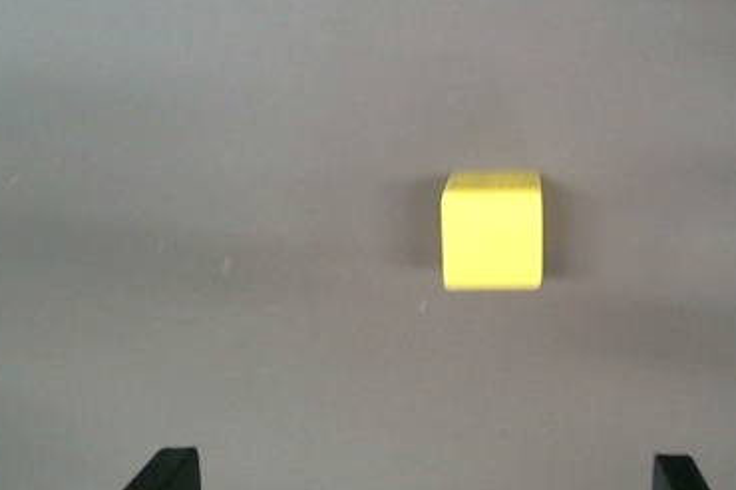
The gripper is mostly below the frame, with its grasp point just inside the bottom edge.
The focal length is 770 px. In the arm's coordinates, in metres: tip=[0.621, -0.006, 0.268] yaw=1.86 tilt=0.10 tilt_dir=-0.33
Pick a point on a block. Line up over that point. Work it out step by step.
Block: pixel (494, 230)
Where the gripper would land: (482, 226)
Error right in the picture ~ 0.005 m
Error up in the picture ~ -0.003 m
Picture right, in the arm's axes = (cos(yaw), sin(yaw)) = (cos(1.86), sin(1.86)) = (-0.285, 0.958)
Picture up, in the arm's axes = (-sin(yaw), cos(yaw)) = (-0.958, -0.285)
Move = error right * picture right + error up * picture up = 0.005 * (-0.285, 0.958) + (-0.003) * (-0.958, -0.285) = (0.001, 0.006) m
Goal = tip + move = (0.621, -0.006) + (0.001, 0.006) = (0.622, 0.000) m
Length of the move = sqrt(0.001**2 + 0.006**2) = 0.006 m
Already lined up (within 0.02 m)? 0.006 < 0.02, so yes
